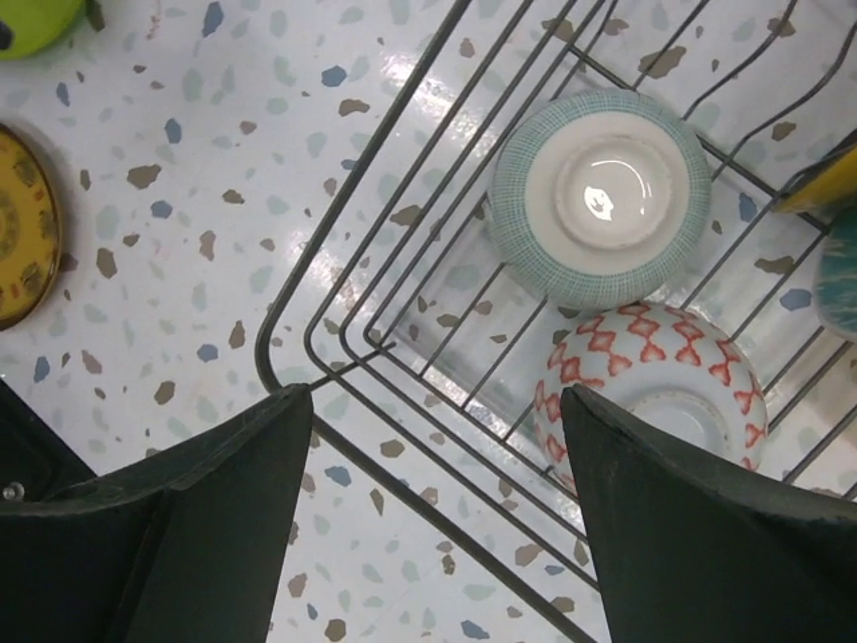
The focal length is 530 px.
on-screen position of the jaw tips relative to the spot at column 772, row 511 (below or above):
Above.
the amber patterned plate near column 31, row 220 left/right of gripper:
Left.
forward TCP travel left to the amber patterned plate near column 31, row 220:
209 mm.
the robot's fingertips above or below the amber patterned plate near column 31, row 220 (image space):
Below.
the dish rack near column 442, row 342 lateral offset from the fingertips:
3 mm to the right.
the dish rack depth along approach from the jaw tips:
120 mm.
